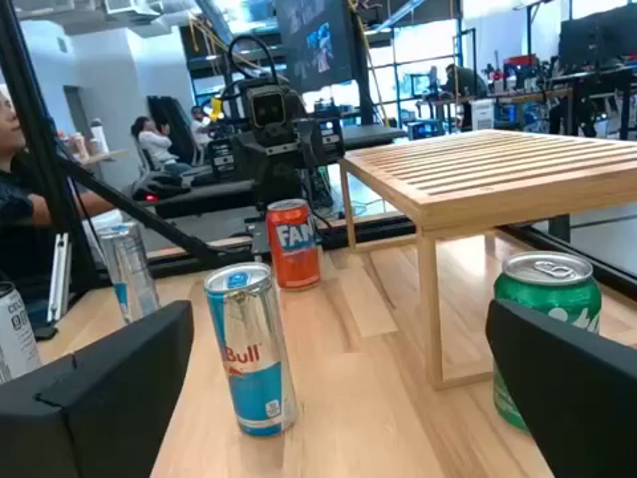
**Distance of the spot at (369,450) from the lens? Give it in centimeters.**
Approximately 31.9 centimeters.

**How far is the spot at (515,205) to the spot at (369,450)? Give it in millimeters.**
I get 216 millimeters.

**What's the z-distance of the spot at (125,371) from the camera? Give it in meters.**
About 0.073 meters.

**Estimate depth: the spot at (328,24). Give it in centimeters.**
The depth is 111.0 centimeters.

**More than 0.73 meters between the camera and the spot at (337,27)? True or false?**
true

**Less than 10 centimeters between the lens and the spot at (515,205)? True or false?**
false

